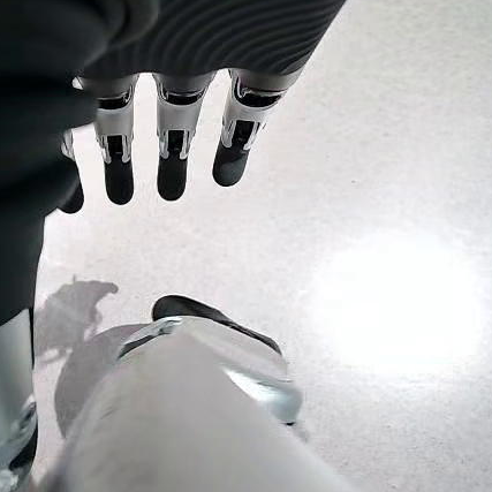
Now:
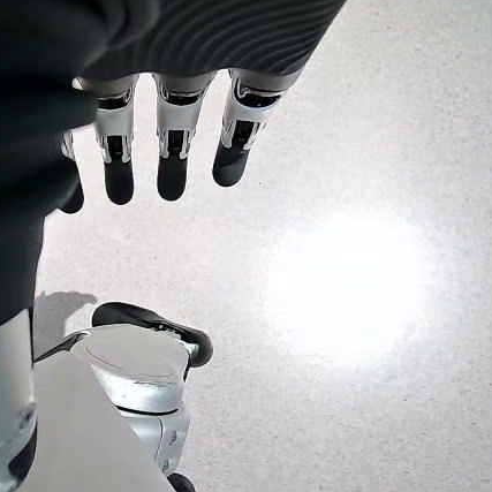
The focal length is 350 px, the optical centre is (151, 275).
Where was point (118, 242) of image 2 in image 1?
[189, 240]
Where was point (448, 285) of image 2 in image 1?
out of view
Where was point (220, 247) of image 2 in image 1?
[298, 252]
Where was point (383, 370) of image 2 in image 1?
[480, 404]
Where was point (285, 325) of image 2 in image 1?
[366, 342]
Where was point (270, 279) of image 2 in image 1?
[353, 291]
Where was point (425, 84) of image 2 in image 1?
out of view
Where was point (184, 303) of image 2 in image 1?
[254, 308]
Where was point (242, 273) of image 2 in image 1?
[321, 282]
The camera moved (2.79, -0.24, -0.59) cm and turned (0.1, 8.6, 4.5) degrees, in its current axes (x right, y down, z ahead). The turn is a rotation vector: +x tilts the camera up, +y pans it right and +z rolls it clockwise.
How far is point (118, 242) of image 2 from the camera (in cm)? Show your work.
Same point in image 1: (189, 240)
Lens distortion: small
Without the rotation = (189, 240) rotated by (-0.1, -8.6, -4.5) degrees = (134, 240)
Parallax in x = 134 - 118 = 16 px
Pixels from centre = 134 - 151 = -17 px
Depth = (focal length × move right - pixels from centre × move ahead) / parallax = (350 × 2.79 - (-17) × (-0.59)) / 16 = (976.5 - 10.03) / 16 = 966.47 / 16 = 60.4 cm
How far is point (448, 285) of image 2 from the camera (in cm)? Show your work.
Same point in image 1: out of view, so can't triangulate
Depth by eye ≈ 51.2 cm
